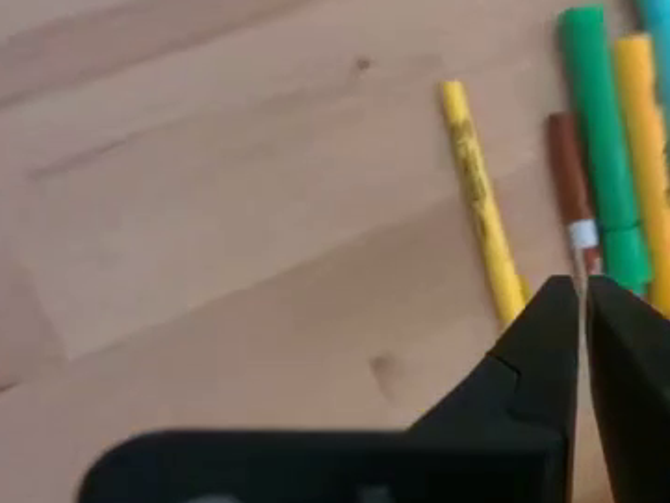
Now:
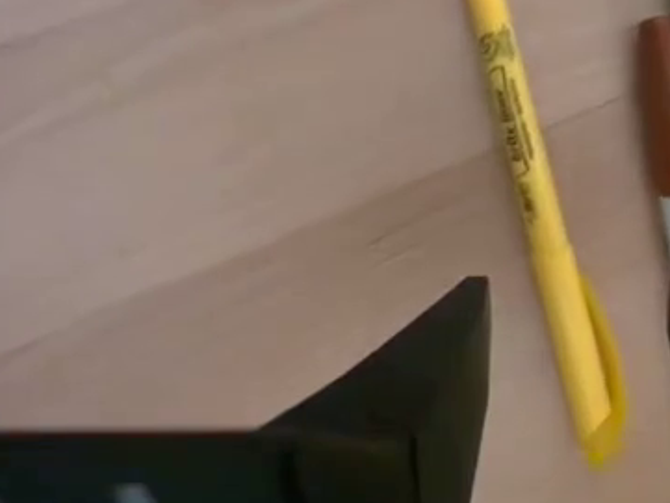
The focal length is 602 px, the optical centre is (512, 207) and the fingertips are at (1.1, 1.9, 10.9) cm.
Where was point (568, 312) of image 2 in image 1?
[513, 302]
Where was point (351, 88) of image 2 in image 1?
[368, 158]
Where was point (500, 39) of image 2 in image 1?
[463, 127]
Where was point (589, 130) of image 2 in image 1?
[520, 182]
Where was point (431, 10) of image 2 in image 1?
[420, 110]
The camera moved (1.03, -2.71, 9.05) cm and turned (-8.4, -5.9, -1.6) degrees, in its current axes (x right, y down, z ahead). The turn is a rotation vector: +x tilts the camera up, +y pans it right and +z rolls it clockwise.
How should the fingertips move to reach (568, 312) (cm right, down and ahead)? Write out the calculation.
Same point in image 1: (513, 302)
Lens distortion: small
Without the rotation = (513, 302) rotated by (8.4, 5.9, 1.6) degrees = (574, 214)
Disparity in y = 214 - 312 = -98 px
Pixels from centre = 214 - 207 = 7 px
Depth = (focal length * move down - pixels from centre * move ahead) / disparity = (602 * (-2.71) - 7 * 9.05) / (-98) = (-1631.42 - 63.35) / (-98) = -1694.77 / (-98) = 17.3 cm
Right of the camera = (x - centre x) * depth / focal length = (568 - 512) * 17.3 / 602 = 1.6 cm
Down from the camera = (y - centre y) * depth / focal length = (312 - 207) * 17.3 / 602 = 3.0 cm
Offset = (right, down, depth) - fingertips = (1.6, 3.0, 17.3) - (1.1, 1.9, 10.9) = (0.5, 1.1, 6.4) cm
Between the fingers? no
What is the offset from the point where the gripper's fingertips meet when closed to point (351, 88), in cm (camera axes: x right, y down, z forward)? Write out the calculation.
Same point in image 1: (368, 158)
Lens distortion: small
Without the rotation = (368, 158) rotated by (8.4, 5.9, 1.6) degrees = (432, 66)
Disparity in x = 432 - 351 = 81 px
Pixels from centre = 432 - 512 = -80 px
Depth = (focal length * move right - pixels from centre * move ahead) / disparity = (602 * 1.03 - (-80) * 9.05) / 81 = (620.06 - (-724)) / 81 = 1344.06 / 81 = 16.6 cm
Right of the camera = (x - centre x) * depth / focal length = (351 - 512) * 16.6 / 602 = -4.4 cm
Down from the camera = (y - centre y) * depth / focal length = (88 - 207) * 16.6 / 602 = -3.3 cm
Offset = (right, down, depth) - fingertips = (-4.4, -3.3, 16.6) - (1.1, 1.9, 10.9) = (-5.5, -5.2, 5.7) cm
Between the fingers? no
